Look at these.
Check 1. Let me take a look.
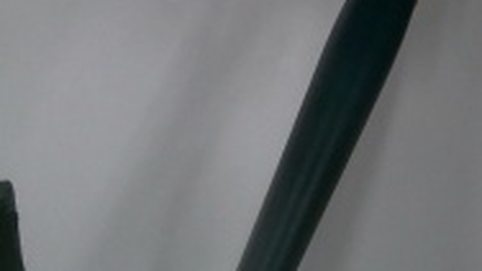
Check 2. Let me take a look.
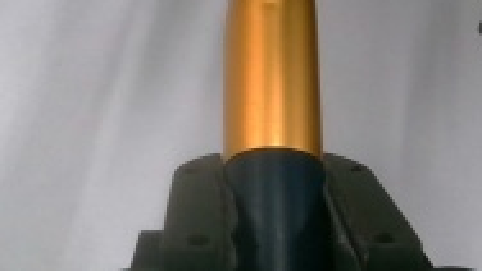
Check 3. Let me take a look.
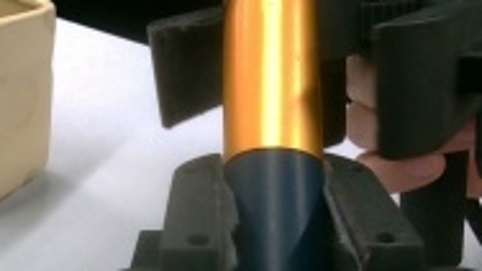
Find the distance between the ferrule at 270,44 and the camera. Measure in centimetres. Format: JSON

{"value_cm": 9.3}

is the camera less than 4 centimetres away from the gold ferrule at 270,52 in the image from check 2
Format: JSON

{"value": false}

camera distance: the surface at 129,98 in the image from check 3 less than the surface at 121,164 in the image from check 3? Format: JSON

{"value": false}

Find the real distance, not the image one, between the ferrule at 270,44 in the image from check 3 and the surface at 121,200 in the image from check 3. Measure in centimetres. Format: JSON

{"value_cm": 26.6}

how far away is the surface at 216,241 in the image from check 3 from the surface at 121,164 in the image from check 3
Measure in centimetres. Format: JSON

{"value_cm": 31.8}

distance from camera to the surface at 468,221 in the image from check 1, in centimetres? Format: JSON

{"value_cm": 19.5}

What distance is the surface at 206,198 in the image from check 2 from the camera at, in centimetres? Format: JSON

{"value_cm": 8.2}

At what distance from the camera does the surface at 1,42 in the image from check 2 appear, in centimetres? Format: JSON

{"value_cm": 16.7}

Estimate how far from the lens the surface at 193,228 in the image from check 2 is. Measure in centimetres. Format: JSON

{"value_cm": 7.4}

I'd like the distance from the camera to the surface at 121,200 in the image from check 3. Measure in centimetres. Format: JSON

{"value_cm": 34.0}

